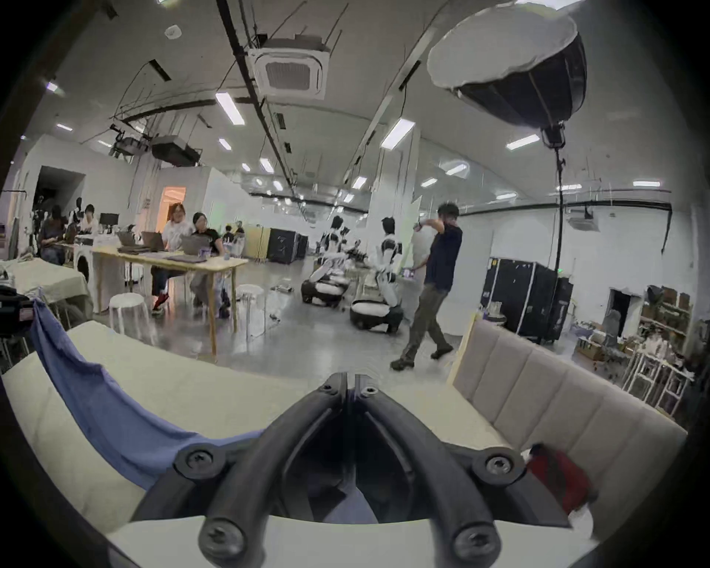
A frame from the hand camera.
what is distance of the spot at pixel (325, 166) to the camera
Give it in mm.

7873 millimeters

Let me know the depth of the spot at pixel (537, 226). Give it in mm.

4601 millimeters

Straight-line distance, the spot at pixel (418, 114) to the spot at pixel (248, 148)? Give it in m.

6.029 meters

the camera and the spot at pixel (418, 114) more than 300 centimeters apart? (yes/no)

yes

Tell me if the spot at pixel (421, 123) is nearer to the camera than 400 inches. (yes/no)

yes

